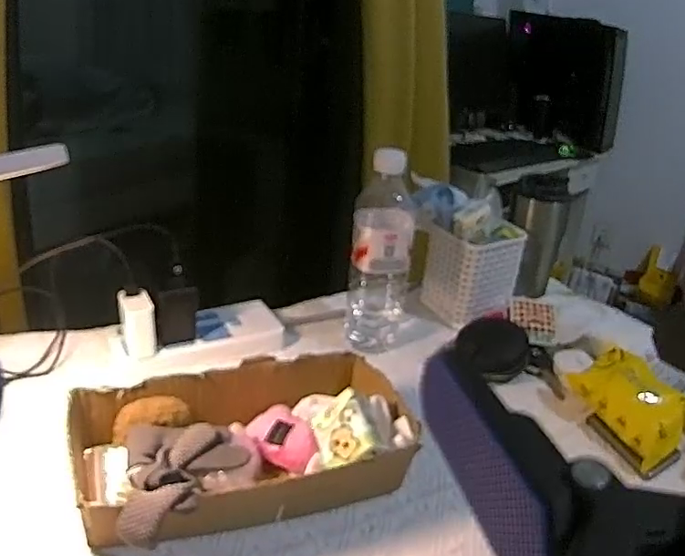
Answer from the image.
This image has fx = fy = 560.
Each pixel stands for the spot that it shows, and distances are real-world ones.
Operator: What's the distance between the spot at x=400, y=444 and the spot at x=571, y=6?
Robot: 208.8 centimetres
Operator: does the spot at x=514, y=143 sit further than 440 centimetres away from the lens
Robot: No
Operator: What's the depth of the spot at x=122, y=14 in this frame?
Robot: 80.2 centimetres
